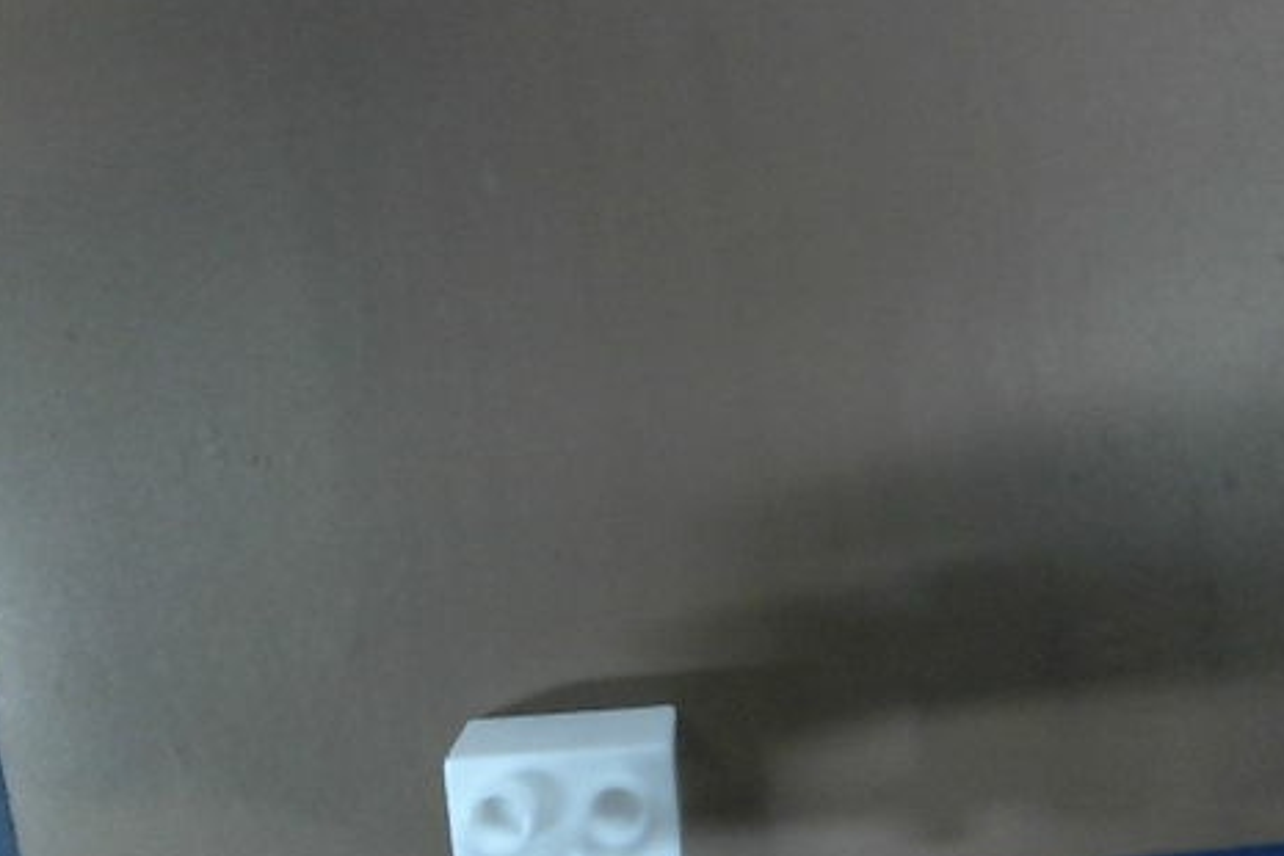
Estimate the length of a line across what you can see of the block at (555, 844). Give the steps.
Physical size ~ 3.0 cm
Endpoints: (452, 851), (678, 836)
Size in the image = sqrt((678 - 452)**2 + (851 - 836)**2) = 226 px
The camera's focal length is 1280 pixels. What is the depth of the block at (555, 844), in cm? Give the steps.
Depth = focal length * physical size / size in the image = 1280 * 3.0 / 226 = 17.0 cm
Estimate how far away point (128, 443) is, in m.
0.191
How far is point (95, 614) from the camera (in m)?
0.195
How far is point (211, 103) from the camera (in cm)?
18.4
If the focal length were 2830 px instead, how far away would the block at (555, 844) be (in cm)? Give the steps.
Depth = focal length * physical size / size in the image = 2830 * 3.0 / 226 = 37.6 cm
